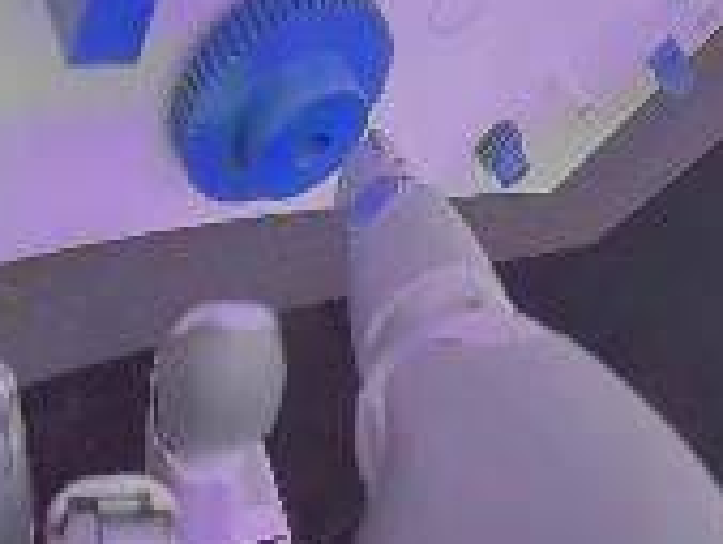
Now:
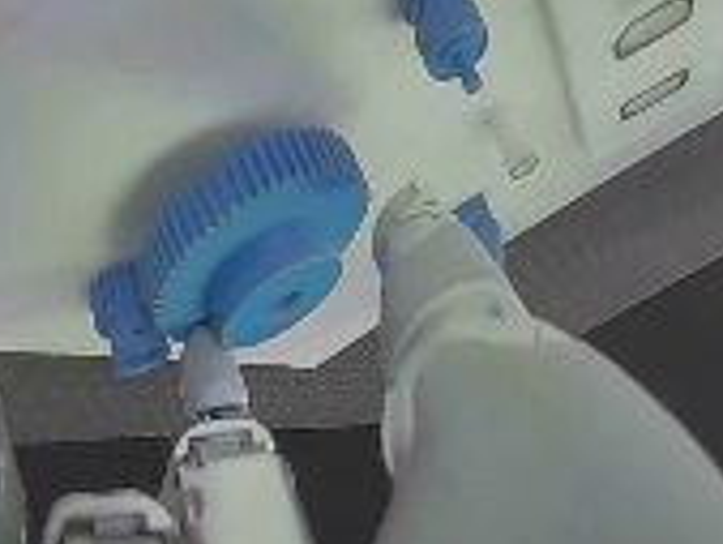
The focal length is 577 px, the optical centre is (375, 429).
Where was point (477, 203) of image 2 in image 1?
[667, 42]
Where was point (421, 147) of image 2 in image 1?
[646, 17]
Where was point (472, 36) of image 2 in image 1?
out of view
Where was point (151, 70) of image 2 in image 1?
[549, 10]
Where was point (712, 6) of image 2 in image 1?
out of view
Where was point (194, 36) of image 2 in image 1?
out of view
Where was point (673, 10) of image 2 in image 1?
out of view
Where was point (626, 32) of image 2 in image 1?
out of view
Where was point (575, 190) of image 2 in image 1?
out of view
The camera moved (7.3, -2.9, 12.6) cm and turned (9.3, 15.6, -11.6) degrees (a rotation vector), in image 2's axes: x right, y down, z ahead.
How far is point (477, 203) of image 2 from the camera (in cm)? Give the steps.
Match in image 1: (667, 42)
Lens distortion: too large to triangulate
Estimated depth ≈ 20.8 cm
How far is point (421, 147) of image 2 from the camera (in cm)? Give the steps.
Match in image 1: (646, 17)
Lens distortion: too large to triangulate
Estimated depth ≈ 16.4 cm
